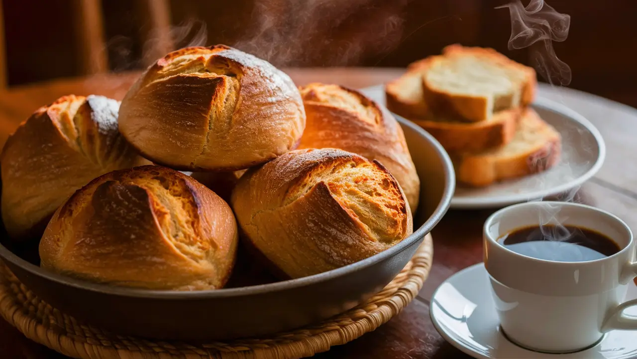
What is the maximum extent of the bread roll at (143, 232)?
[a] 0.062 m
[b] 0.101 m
[b]
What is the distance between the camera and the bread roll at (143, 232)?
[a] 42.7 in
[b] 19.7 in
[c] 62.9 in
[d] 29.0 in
[b]
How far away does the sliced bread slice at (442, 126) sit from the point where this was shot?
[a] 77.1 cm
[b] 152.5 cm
[a]
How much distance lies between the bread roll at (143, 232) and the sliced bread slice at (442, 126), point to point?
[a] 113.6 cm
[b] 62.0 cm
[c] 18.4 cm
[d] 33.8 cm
[d]
